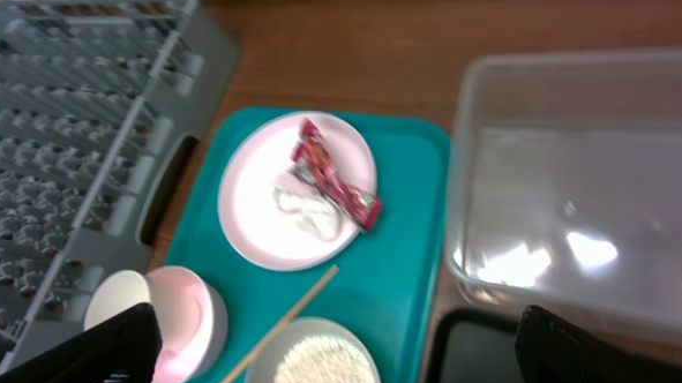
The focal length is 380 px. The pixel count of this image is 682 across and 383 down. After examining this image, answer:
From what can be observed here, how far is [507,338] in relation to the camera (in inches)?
12.52

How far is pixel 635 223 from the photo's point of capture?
0.321m

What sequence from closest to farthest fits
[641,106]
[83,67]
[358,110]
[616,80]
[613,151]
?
[616,80], [641,106], [613,151], [358,110], [83,67]

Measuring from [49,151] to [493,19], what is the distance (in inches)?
25.92

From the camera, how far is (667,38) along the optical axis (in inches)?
14.79

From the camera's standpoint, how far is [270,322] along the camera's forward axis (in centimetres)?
38.5

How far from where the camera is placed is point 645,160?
1.098 ft

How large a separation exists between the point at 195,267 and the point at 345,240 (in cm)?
19.0

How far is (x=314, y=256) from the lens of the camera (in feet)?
1.276

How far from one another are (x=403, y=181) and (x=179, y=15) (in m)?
0.383

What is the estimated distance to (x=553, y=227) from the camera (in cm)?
33.8

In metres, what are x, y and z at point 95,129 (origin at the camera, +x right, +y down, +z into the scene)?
(-0.367, -0.092, 0.549)

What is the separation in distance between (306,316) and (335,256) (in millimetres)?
66

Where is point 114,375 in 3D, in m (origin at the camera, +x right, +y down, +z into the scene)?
(-0.048, 0.039, 0.079)

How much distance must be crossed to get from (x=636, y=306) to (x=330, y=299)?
25.8 cm

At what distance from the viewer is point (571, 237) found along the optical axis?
33.1cm

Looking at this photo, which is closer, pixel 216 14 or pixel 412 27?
pixel 412 27

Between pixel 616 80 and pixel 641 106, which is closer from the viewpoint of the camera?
pixel 616 80

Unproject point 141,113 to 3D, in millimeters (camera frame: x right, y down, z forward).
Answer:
(-233, -91, 430)

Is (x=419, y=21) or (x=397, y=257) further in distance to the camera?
(x=419, y=21)

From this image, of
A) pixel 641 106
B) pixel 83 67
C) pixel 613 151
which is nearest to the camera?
pixel 641 106

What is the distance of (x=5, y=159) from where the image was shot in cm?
57.6

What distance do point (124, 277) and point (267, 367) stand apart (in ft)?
0.527
